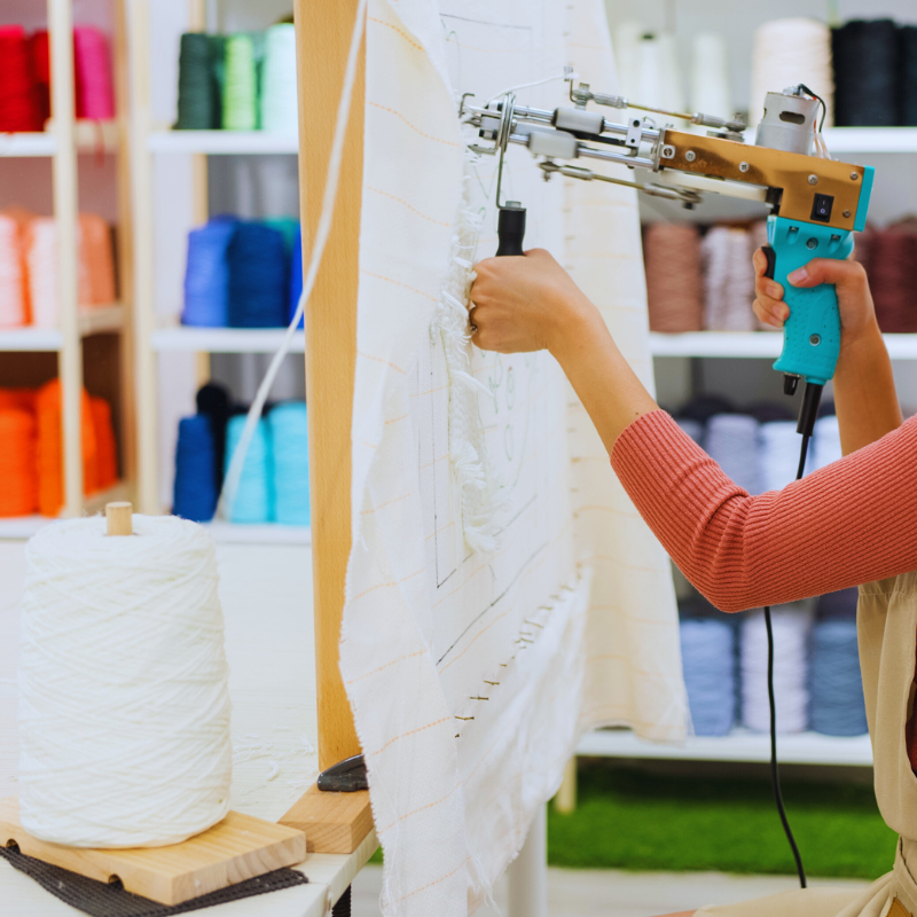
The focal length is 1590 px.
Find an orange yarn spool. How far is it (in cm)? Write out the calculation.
Pixel: (56, 448)
Edge pixels: (56, 515), (59, 381)
Size in the image = sqrt((59 - 56)^2 + (515 - 381)^2) = 134 px
Real size: about 21.2 cm
Depth = focal length * real size / size in the image = 1590 * 21.2 / 134 = 251.6 cm
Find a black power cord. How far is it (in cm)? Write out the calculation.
Pixel: (775, 767)
Edge pixels: (799, 884), (809, 382)
Size in the image = sqrt((809 - 799)^2 + (884 - 382)^2) = 502 px
Real size: about 50.2 cm
Depth = focal length * real size / size in the image = 1590 * 50.2 / 502 = 159.0 cm
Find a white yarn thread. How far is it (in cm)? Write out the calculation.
Pixel: (122, 684)
Edge pixels: (122, 845), (133, 517)
Size in the image = sqrt((133 - 122)^2 + (845 - 517)^2) = 328 px
Real size: about 25.7 cm
Depth = focal length * real size / size in the image = 1590 * 25.7 / 328 = 124.6 cm
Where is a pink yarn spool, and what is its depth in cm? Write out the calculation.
Pixel: (48, 272)
Edge pixels: (40, 217), (56, 326)
Size in the image = sqrt((56 - 40)^2 + (326 - 217)^2) = 110 px
Real size: about 17.2 cm
Depth = focal length * real size / size in the image = 1590 * 17.2 / 110 = 248.6 cm
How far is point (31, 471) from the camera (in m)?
2.514
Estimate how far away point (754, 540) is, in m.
1.375
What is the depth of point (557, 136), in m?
1.393
